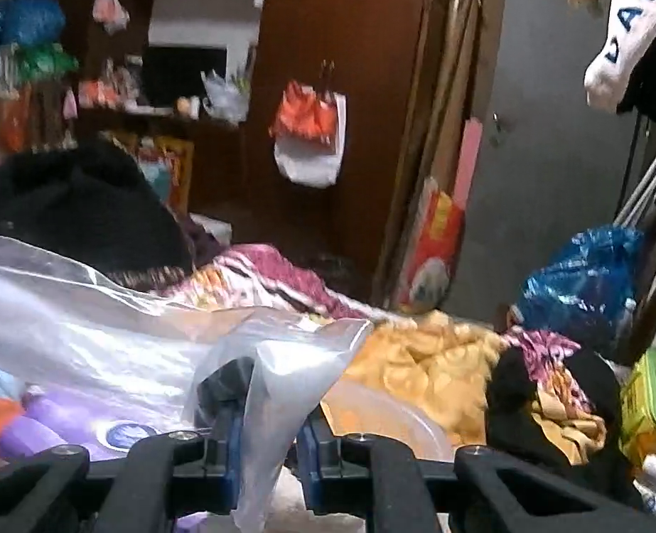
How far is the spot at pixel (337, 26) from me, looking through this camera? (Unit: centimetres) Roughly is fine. It's roughly 223 centimetres from the lens.
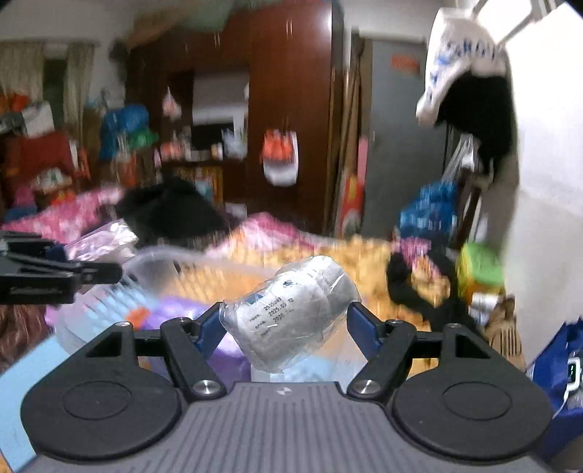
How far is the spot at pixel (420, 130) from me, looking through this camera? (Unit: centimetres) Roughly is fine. It's roughly 213 centimetres from the lens.
